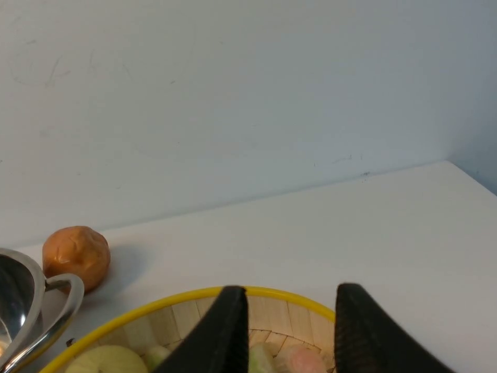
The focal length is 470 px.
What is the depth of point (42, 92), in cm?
51.8
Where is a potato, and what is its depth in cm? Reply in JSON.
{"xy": [74, 249], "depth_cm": 45.1}
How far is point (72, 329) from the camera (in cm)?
43.2
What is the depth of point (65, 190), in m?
0.572
